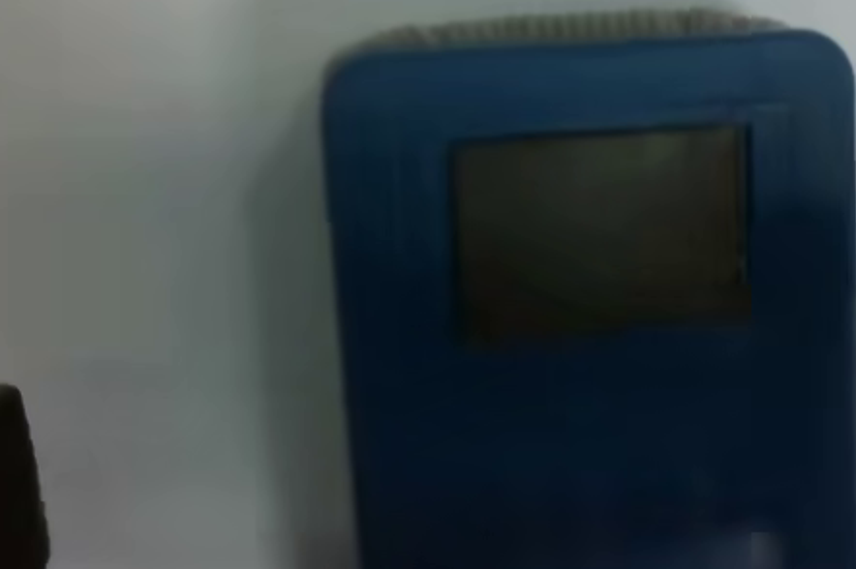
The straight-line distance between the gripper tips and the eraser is 1.5 cm.
